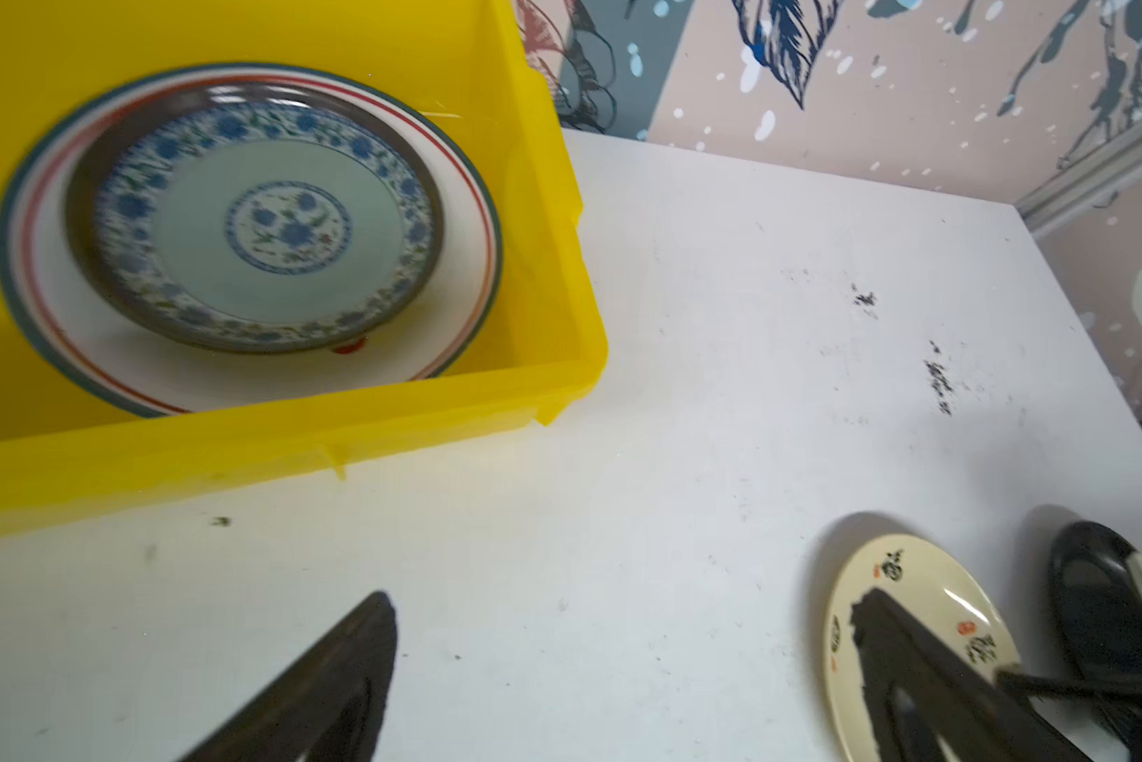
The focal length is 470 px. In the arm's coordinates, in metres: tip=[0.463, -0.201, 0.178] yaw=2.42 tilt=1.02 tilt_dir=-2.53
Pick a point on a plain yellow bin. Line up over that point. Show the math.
Plain yellow bin: pixel (78, 14)
Spot straight below the gripper: (499, 624)
Offset right in the image ≈ -0.225 m
Offset up in the image ≈ 0.228 m
Image right, in the arm's axes = (cos(yaw), sin(yaw)) = (cos(2.42), sin(2.42)) = (-0.751, 0.661)
Image up, in the arm's axes = (-sin(yaw), cos(yaw)) = (-0.661, -0.751)
Move = offset right · image right + offset up · image up = -0.225 · (-0.751, 0.661) + 0.228 · (-0.661, -0.751) = (0.018, -0.320) m
Goal = tip + move = (0.463, -0.201) + (0.018, -0.320) = (0.481, -0.521) m
Length of the move = √(0.018² + (-0.320)²) = 0.321 m
Lined up before the move (within 0.02 m)? 0.321 ≥ 0.02, so no
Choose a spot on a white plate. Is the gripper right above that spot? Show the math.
White plate: pixel (153, 376)
Spot straight below the gripper: (499, 624)
Offset right in the image ≈ -0.151 m
Offset up in the image ≈ 0.081 m
Image right, in the arm's axes = (cos(yaw), sin(yaw)) = (cos(2.42), sin(2.42)) = (-0.751, 0.661)
Image up, in the arm's axes = (-sin(yaw), cos(yaw)) = (-0.661, -0.751)
Move = offset right · image right + offset up · image up = -0.151 · (-0.751, 0.661) + 0.081 · (-0.661, -0.751) = (0.060, -0.161) m
Goal = tip + move = (0.463, -0.201) + (0.060, -0.161) = (0.523, -0.362) m
Length of the move = √(0.060² + (-0.161)²) = 0.172 m
Lined up (within 0.02 m)? 0.172 ≥ 0.02, so no
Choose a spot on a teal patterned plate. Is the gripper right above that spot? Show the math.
Teal patterned plate: pixel (256, 224)
Spot straight below the gripper: (499, 624)
Offset right in the image ≈ -0.145 m
Offset up in the image ≈ 0.166 m
Image right, in the arm's axes = (cos(yaw), sin(yaw)) = (cos(2.42), sin(2.42)) = (-0.751, 0.661)
Image up, in the arm's axes = (-sin(yaw), cos(yaw)) = (-0.661, -0.751)
Move = offset right · image right + offset up · image up = -0.145 · (-0.751, 0.661) + 0.166 · (-0.661, -0.751) = (-0.001, -0.221) m
Goal = tip + move = (0.463, -0.201) + (-0.001, -0.221) = (0.462, -0.422) m
Length of the move = √((-0.001)² + (-0.221)²) = 0.221 m
Lined up (within 0.02 m)? 0.221 ≥ 0.02, so no
